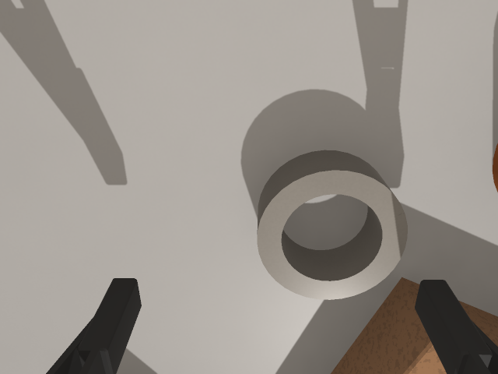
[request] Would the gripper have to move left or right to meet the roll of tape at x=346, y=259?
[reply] For the roll of tape, it's right.
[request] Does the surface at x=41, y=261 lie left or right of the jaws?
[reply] Left, I think.
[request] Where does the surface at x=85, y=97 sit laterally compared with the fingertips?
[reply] It's 63 mm left.
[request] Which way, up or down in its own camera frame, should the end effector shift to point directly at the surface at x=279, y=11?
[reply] Shift up.
